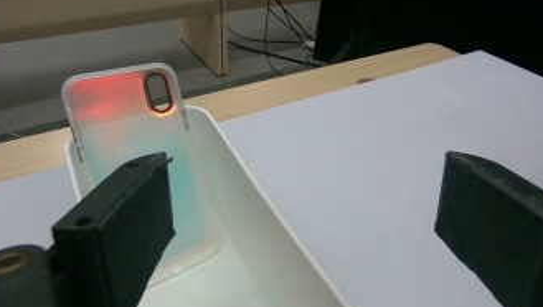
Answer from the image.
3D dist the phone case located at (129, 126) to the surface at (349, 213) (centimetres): 20
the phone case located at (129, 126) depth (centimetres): 26
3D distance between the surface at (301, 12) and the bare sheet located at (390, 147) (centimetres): 179
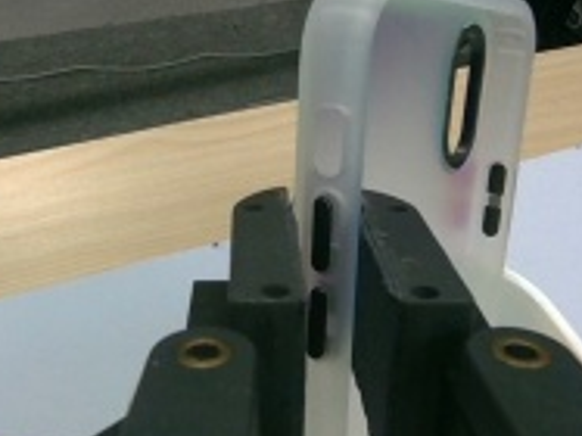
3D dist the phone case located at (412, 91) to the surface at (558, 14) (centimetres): 147
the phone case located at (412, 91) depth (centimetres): 14
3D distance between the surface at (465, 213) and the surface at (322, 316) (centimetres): 7
